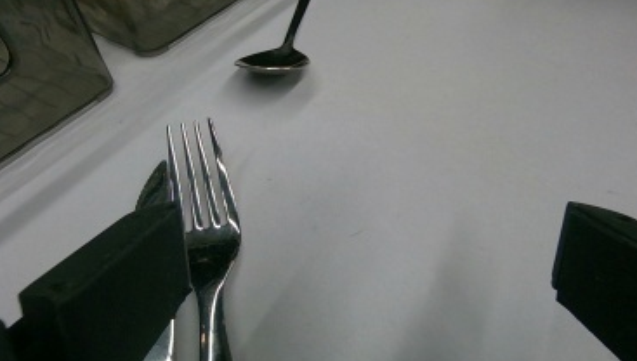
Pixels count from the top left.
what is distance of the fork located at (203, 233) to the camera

Approx. 139 millimetres

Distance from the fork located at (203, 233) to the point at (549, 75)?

Approx. 206 millimetres

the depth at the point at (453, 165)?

Approx. 166 millimetres

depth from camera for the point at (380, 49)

Approx. 222 millimetres

